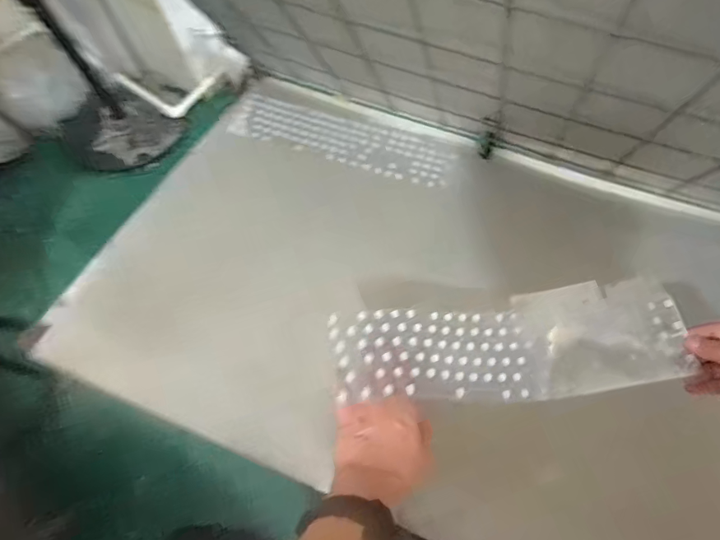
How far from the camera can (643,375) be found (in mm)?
493

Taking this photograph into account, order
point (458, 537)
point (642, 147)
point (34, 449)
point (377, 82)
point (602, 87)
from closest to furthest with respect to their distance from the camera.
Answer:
1. point (602, 87)
2. point (458, 537)
3. point (642, 147)
4. point (377, 82)
5. point (34, 449)

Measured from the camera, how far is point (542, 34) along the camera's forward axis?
42.9 centimetres

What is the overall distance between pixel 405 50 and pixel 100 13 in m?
1.239

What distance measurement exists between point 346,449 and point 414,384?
9.3 cm

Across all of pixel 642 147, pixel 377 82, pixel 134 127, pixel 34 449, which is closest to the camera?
pixel 642 147

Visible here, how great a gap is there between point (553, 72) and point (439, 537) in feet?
1.784

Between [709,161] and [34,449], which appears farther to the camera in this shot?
[34,449]

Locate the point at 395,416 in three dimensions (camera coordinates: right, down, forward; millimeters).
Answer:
(36, 142, 448)

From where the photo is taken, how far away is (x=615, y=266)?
68.4cm

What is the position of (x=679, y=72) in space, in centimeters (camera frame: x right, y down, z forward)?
(29.5, -18.2, 40.0)

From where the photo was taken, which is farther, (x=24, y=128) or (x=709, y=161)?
(x=24, y=128)

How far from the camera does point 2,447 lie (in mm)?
1254

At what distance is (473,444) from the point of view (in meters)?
0.565

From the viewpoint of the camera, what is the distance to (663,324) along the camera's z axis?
1.626 feet

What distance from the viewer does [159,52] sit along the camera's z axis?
4.802 ft

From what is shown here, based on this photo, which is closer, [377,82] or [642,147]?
[642,147]

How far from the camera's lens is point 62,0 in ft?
4.340

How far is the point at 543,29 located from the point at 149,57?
1433mm

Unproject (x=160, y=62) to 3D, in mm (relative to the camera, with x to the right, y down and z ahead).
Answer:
(-609, -645, 1507)

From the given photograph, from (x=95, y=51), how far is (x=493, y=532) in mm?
1638

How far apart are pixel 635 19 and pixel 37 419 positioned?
1.551 m

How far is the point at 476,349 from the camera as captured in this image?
20.90 inches
